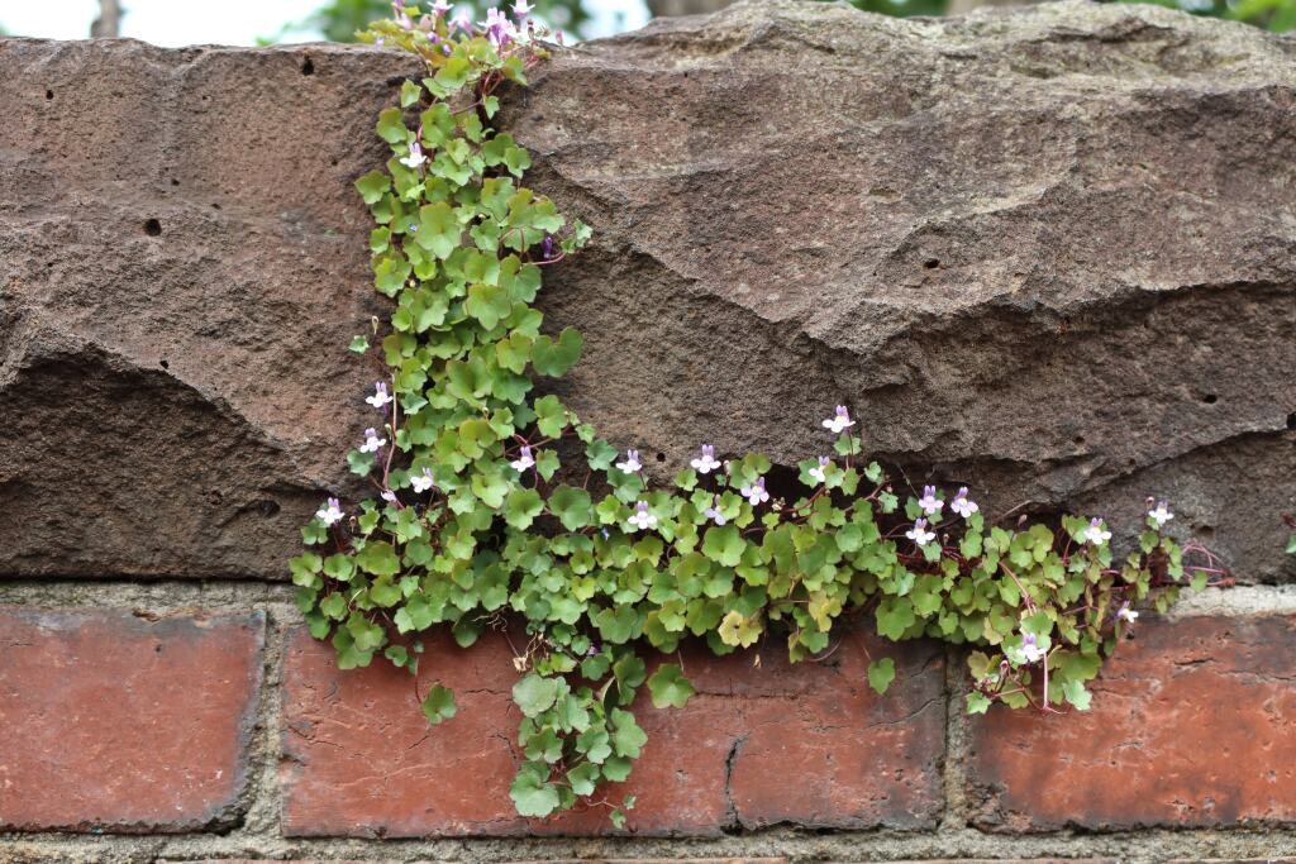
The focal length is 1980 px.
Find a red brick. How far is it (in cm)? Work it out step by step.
Location: (677, 772)
Edge pixels: (287, 752), (940, 741)
Apparent size = sqrt((940 - 287)^2 + (752 - 741)^2) = 653 px
Actual size: about 21.4 cm
Distance = focal length * actual size / apparent size = 1980 * 21.4 / 653 = 64.9 cm
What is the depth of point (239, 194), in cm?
63.5
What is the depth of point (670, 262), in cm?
63.3
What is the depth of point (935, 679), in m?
0.65
